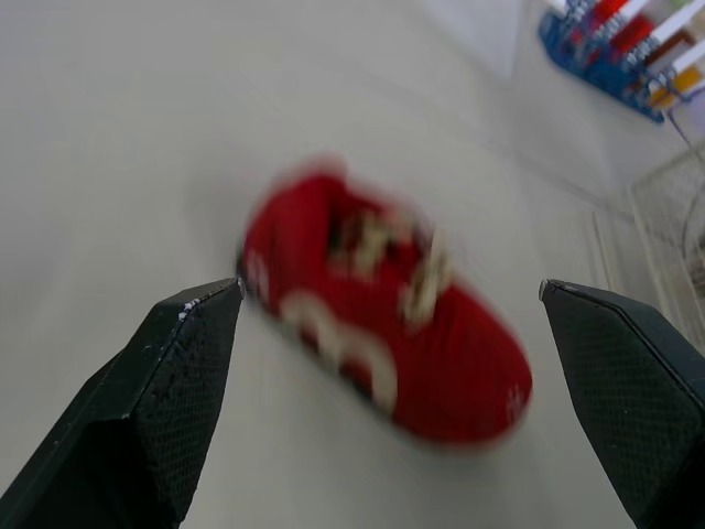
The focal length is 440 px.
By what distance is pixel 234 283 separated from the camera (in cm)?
9.7

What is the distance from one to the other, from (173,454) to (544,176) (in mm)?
393

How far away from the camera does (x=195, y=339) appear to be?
0.241 feet

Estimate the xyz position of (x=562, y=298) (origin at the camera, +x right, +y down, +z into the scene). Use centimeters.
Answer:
(4.4, 0.7, 9.3)

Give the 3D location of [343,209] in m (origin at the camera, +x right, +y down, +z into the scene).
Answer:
(-0.006, -0.023, 0.187)

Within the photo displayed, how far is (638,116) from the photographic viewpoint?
60.3 centimetres

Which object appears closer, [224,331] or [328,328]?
[224,331]

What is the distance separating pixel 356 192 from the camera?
0.190m

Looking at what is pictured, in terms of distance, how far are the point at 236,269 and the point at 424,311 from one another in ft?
0.285

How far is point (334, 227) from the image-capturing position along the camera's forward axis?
18.5 cm

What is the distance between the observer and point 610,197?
43.2 centimetres

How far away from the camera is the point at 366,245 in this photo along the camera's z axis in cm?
17.9

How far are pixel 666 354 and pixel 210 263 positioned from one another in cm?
17.1

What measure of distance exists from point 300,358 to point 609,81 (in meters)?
0.577

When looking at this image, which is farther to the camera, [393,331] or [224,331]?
[393,331]

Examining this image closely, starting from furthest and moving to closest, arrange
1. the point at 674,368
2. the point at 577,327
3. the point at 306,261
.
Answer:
the point at 306,261 → the point at 577,327 → the point at 674,368

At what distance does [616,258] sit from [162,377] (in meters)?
0.411

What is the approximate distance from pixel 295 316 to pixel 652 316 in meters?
0.126

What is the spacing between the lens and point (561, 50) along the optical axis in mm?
528

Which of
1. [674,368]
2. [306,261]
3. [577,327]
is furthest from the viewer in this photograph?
[306,261]

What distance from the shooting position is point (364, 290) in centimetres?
17.0

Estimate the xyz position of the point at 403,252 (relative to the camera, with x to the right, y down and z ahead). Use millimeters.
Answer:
(19, -4, 181)

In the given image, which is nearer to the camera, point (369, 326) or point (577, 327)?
point (577, 327)
